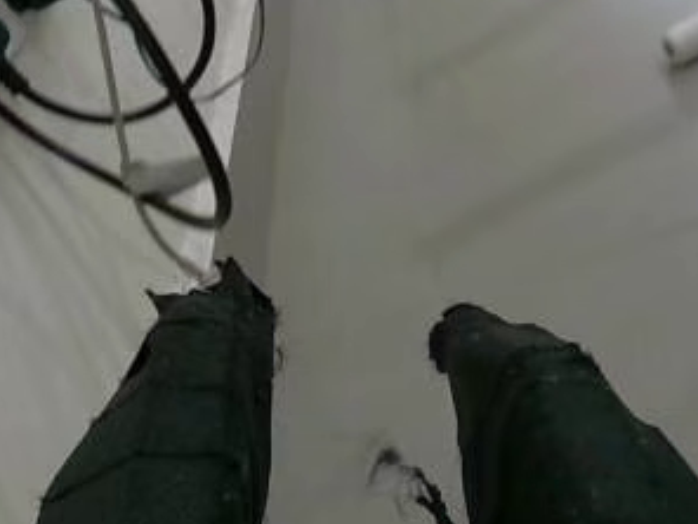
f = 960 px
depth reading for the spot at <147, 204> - 55.3 cm.
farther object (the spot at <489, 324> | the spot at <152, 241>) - The spot at <152, 241>.
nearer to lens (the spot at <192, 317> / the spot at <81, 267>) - The spot at <192, 317>.
